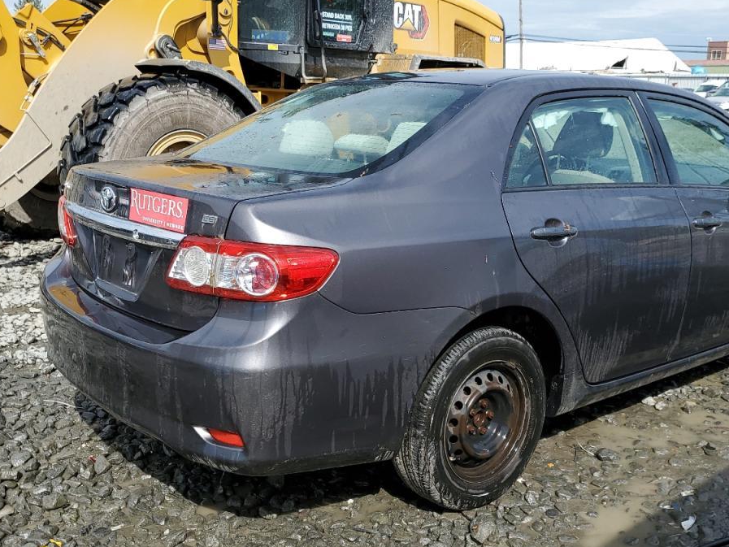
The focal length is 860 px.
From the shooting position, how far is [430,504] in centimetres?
342

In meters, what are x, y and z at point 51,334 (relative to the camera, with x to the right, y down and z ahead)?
(-1.27, 0.25, 3.59)

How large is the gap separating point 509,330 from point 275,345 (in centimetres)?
104

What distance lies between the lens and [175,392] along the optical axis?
9.45ft

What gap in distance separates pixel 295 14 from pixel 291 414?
593 cm

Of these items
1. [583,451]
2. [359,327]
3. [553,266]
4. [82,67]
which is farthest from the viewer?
[82,67]

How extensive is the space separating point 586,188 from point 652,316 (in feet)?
2.26

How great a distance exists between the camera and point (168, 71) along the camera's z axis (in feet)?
22.5

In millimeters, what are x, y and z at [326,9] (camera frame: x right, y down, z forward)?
(-347, -2438, 8078)

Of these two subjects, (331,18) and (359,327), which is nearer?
(359,327)

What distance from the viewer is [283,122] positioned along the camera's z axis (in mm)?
3942

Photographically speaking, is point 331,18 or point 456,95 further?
point 331,18

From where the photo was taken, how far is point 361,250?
2.86m

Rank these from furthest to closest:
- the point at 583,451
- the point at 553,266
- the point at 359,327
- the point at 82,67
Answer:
the point at 82,67 → the point at 583,451 → the point at 553,266 → the point at 359,327

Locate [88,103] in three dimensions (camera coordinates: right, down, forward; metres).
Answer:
(-2.06, -1.26, 6.61)

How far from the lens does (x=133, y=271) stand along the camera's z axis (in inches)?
125

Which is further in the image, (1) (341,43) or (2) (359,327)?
(1) (341,43)

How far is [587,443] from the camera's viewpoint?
13.4ft

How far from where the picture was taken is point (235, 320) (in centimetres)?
279

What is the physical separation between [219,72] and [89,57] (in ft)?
3.46

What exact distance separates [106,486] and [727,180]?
3.37m

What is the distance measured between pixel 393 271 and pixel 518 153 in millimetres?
899

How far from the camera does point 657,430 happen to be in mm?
4250
